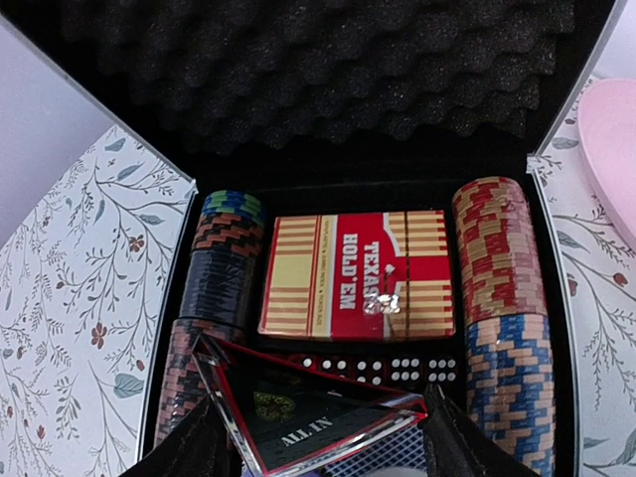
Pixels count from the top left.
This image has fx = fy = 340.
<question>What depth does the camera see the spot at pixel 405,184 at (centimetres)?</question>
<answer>Depth: 16.4 cm.</answer>
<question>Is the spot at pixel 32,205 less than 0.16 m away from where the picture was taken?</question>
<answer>No</answer>
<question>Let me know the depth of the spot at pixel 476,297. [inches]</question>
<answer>Estimated at 5.2 in.</answer>
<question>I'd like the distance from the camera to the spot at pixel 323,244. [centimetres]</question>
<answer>Estimated at 17.1 cm.</answer>
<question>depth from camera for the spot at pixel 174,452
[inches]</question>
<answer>2.4 in.</answer>
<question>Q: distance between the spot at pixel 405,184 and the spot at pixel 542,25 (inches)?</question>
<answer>3.9 in</answer>
